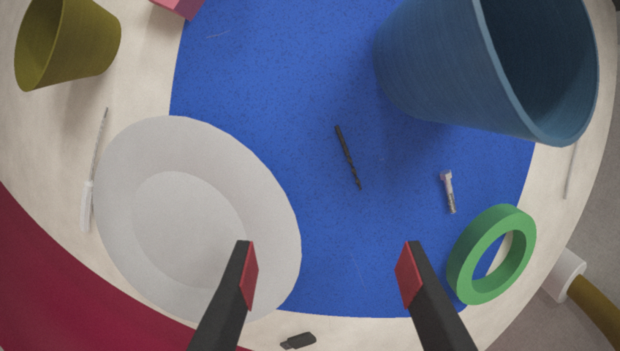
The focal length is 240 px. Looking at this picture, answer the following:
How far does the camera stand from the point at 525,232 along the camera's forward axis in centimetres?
17.0

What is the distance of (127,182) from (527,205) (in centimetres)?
39.5

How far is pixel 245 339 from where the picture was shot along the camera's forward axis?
0.23m

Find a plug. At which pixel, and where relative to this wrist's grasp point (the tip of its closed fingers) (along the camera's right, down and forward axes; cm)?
(299, 341), offset (-2.1, 13.6, 10.4)

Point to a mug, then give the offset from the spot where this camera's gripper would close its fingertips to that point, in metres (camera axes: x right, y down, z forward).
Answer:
(469, 75), offset (0.043, -0.074, -0.051)

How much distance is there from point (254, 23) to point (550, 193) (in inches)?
13.80

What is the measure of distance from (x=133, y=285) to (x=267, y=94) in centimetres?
23.5

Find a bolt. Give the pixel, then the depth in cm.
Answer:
(446, 178), 16.9 cm

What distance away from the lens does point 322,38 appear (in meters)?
0.15

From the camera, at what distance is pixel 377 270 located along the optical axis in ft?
0.66

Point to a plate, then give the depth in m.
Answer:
[192,215], 0.180 m

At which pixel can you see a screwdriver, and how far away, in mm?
[88, 187], 167 mm

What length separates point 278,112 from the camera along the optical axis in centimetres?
16.4

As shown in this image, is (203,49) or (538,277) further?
(538,277)

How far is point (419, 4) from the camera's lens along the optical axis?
7.6 cm

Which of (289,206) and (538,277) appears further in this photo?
(538,277)

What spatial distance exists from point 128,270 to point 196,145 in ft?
0.54

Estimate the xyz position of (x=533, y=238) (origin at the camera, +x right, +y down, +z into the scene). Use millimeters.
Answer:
(233, 65, 173)

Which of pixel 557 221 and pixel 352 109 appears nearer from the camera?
pixel 352 109

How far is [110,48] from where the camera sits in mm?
133

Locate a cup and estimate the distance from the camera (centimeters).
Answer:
[78,52], 9.9 centimeters

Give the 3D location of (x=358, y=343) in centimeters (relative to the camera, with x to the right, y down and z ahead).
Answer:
(5.7, 19.6, 23.4)

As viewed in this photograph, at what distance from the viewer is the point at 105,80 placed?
152 millimetres
